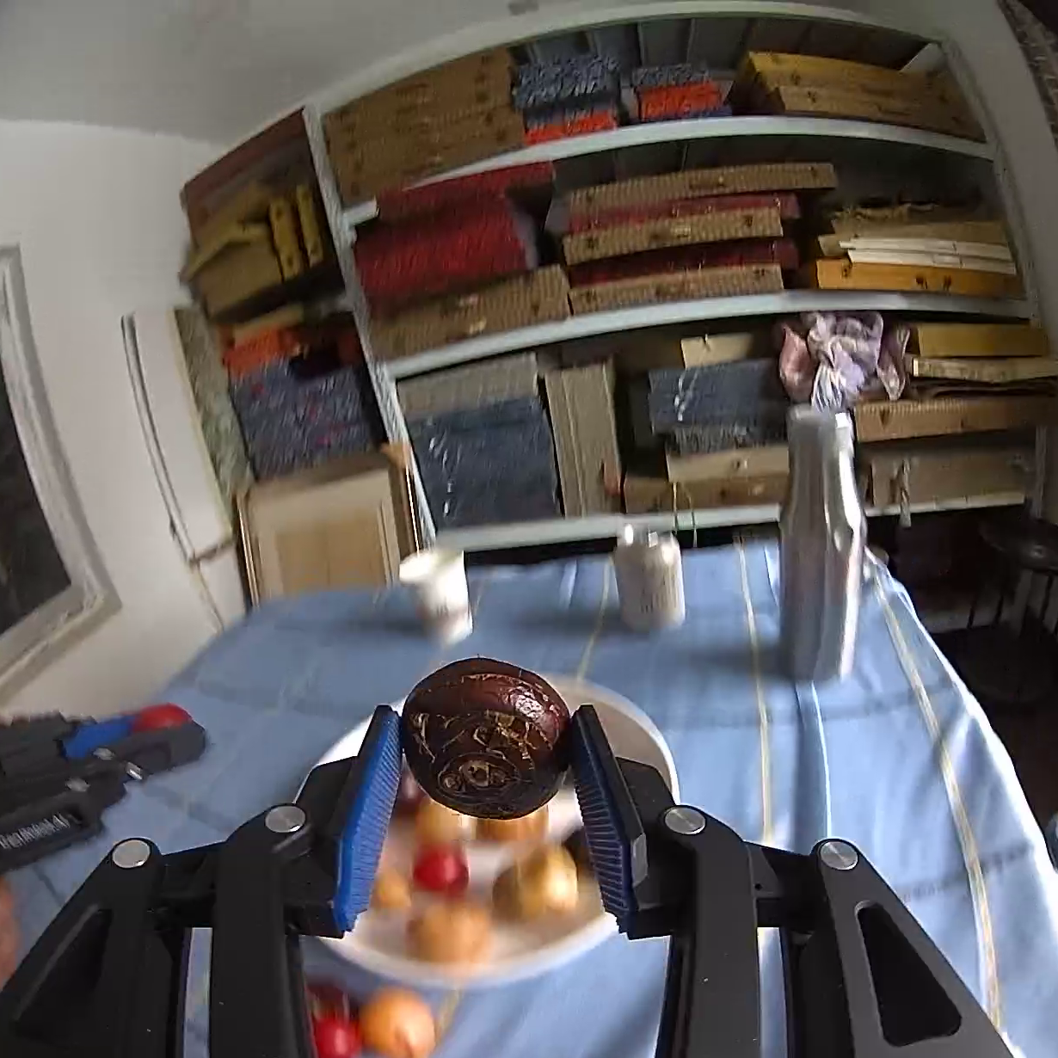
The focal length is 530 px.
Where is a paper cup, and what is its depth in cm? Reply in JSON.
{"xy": [433, 576], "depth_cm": 54.4}
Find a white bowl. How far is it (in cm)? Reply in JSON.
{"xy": [529, 949], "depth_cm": 22.4}
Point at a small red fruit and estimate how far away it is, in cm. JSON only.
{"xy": [162, 716], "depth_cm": 18.8}
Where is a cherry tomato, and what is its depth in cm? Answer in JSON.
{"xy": [439, 867], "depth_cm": 27.0}
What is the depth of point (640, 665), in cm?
45.0
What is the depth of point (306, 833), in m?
0.07
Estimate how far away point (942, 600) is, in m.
1.16
